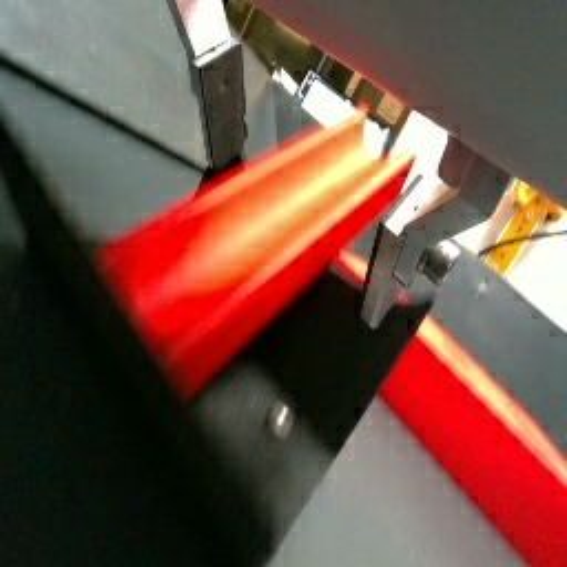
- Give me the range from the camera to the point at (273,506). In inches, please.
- Approx. 4 inches.
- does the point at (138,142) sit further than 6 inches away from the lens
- Yes.
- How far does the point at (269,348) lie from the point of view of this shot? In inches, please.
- Approx. 6 inches.
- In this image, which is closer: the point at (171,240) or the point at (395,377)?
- The point at (171,240).
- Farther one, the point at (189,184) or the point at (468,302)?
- The point at (468,302).
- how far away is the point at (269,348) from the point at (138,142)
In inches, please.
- Approx. 10 inches.
